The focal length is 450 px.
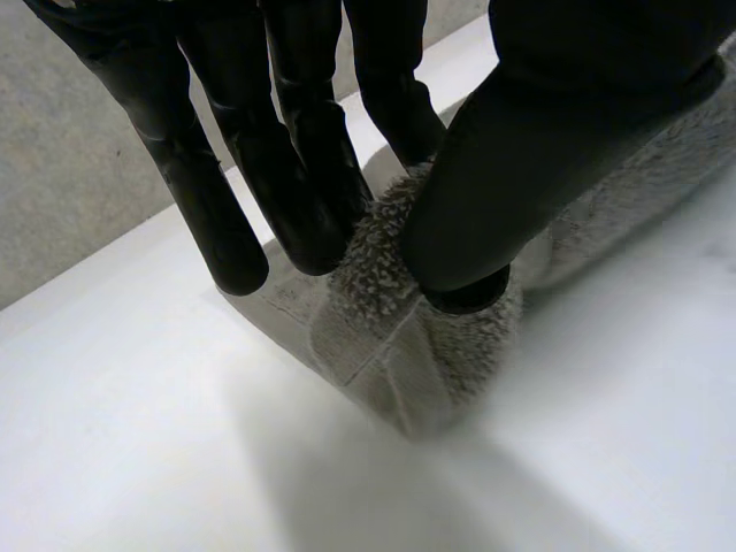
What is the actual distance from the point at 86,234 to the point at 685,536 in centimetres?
73.8

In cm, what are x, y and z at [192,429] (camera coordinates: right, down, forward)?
(-10.2, 8.7, 26.0)

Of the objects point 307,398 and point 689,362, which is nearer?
point 689,362

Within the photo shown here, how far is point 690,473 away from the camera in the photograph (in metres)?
0.156

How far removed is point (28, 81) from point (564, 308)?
68.5cm

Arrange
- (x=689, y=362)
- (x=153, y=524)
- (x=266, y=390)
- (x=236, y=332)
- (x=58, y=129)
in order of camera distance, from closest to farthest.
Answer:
(x=689, y=362) → (x=153, y=524) → (x=266, y=390) → (x=236, y=332) → (x=58, y=129)

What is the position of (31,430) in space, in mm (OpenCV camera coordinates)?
(-247, 111, 328)

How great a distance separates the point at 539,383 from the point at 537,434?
0.083ft

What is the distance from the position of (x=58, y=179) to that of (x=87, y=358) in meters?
0.364

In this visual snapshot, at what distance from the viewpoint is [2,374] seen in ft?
1.424

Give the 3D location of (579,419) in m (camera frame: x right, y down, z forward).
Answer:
(0.086, 0.057, 0.185)

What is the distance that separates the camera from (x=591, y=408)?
0.186m

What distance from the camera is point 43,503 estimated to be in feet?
0.858

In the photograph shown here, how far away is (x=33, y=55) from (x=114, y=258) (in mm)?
269

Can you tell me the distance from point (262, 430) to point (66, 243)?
0.569m

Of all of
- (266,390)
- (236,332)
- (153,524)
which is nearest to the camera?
(153,524)

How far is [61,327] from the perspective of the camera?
18.26 inches

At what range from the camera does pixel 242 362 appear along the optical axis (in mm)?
290

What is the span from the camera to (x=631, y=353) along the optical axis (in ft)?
0.648

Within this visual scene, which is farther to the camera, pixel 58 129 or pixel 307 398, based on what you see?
pixel 58 129

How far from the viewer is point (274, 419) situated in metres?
0.242

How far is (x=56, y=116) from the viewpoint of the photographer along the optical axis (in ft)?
1.946

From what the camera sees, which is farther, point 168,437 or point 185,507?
point 168,437
